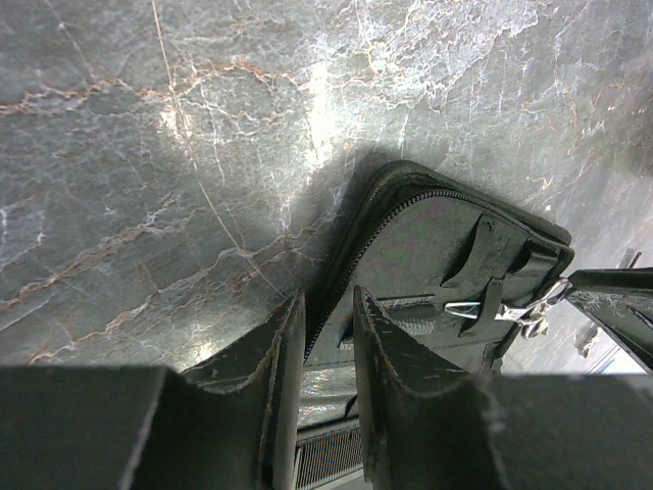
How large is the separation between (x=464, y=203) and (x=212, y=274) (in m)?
0.111

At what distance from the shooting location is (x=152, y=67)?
0.091 metres

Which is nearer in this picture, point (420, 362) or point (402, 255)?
point (420, 362)

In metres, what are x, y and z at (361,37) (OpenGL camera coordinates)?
(0.009, 0.064, -0.121)

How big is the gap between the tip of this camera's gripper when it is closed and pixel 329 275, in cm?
0.9

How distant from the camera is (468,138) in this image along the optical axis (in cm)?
17.7

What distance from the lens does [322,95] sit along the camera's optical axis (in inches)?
4.78

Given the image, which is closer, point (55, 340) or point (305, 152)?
point (55, 340)

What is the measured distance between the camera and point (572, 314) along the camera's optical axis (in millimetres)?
426

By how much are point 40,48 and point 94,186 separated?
1.16 inches

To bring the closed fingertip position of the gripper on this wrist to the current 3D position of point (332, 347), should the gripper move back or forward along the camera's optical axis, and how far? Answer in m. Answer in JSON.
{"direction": "forward", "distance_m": 0.020}

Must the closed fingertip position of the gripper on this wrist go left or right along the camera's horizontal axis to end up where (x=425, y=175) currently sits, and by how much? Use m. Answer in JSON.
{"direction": "right", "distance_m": 0.039}

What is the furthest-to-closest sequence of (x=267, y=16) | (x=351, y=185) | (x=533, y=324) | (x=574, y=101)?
(x=533, y=324) → (x=574, y=101) → (x=351, y=185) → (x=267, y=16)

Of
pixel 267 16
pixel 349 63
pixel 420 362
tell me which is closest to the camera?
pixel 420 362

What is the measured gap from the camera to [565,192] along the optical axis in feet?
0.892

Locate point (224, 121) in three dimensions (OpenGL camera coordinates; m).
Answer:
(-0.029, 0.033, -0.106)

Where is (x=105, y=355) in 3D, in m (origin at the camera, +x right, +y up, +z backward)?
(-0.065, -0.031, -0.113)

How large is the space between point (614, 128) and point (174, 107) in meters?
0.302

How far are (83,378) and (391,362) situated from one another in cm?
5.8

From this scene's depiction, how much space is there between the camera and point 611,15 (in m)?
0.209

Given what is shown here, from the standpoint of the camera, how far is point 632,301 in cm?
25.4

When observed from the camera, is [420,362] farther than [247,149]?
No

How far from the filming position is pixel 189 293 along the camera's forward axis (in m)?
0.122

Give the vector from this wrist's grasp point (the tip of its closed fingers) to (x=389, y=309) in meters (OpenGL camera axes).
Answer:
(0.027, -0.010, -0.031)

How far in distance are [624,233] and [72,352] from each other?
0.492 meters

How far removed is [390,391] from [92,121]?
8.5 centimetres

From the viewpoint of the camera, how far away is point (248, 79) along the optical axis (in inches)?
4.14
